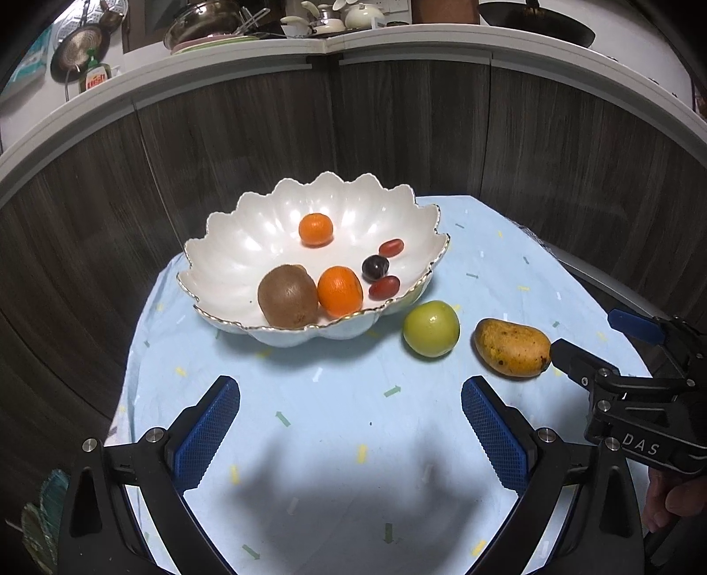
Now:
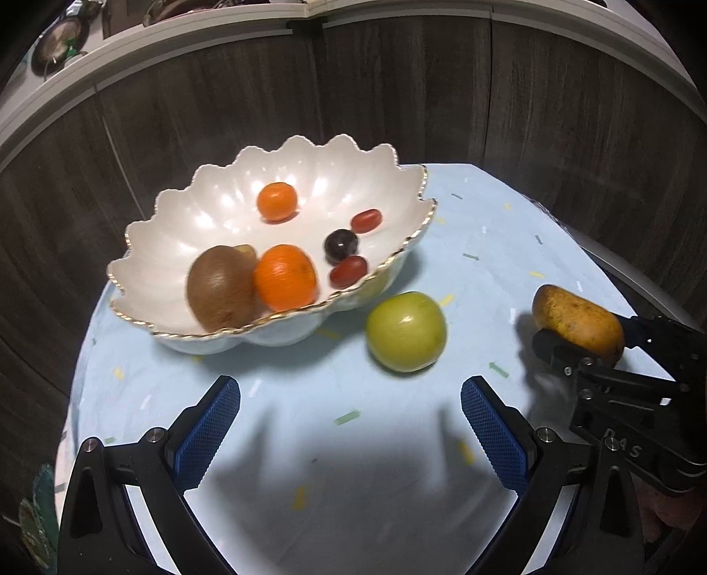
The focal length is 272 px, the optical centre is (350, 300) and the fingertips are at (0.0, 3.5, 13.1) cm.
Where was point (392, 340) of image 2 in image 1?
[423, 333]
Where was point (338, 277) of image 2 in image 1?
[377, 292]
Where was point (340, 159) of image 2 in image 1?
[366, 195]
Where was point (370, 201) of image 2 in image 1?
[393, 232]
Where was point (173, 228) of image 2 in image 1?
[224, 247]
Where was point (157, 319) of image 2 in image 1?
[233, 321]
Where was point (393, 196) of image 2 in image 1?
[412, 228]
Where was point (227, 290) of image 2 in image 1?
[302, 299]
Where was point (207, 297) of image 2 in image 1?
[287, 303]
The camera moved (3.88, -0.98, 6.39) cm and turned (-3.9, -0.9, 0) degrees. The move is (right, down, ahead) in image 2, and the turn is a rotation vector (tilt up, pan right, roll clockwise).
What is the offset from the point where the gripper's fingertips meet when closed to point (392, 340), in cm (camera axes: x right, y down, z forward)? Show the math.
In image 1: (423, 333)
Lens distortion: too large to triangulate
Estimated depth ≈ 14.1 cm
Right of the camera = (x - centre x) · depth / focal length = (392 - 350) · 14.1 / 272 = 2.2 cm
Down from the camera = (y - centre y) · depth / focal length = (340 - 300) · 14.1 / 272 = 2.1 cm
Offset = (right, down, depth) - fingertips = (2.2, 2.1, 14.1) - (0.0, 3.5, 13.1) = (2.2, -1.4, 1.0) cm
Between the fingers? maybe
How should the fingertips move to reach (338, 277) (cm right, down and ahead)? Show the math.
In image 1: (377, 292)
Lens distortion: small
Without the rotation = (377, 292) rotated by (3.9, 0.9, 0) degrees = (381, 273)
Disparity in x = 381 - 338 = 43 px
Pixels from centre = 381 - 350 = 31 px
Depth = (focal length · move right - pixels from centre · move ahead) / disparity = (272 · 3.88 - 31 · 6.39) / 43 = (1055.36 - 198.09) / 43 = 857.27 / 43 = 19.9 cm
Right of the camera = (x - centre x) · depth / focal length = (338 - 350) · 19.9 / 272 = -0.9 cm
Down from the camera = (y - centre y) · depth / focal length = (277 - 300) · 19.9 / 272 = -1.7 cm
Offset = (right, down, depth) - fingertips = (-0.9, -1.7, 19.9) - (0.0, 3.5, 13.1) = (-0.9, -5.2, 6.8) cm
Between the fingers? no
